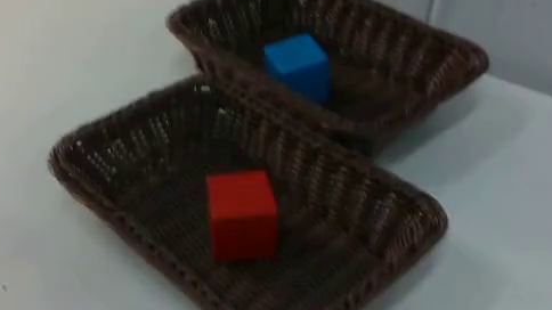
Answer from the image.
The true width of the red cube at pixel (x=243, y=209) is 4.9 centimeters.
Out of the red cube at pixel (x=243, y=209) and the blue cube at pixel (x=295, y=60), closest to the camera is the red cube.
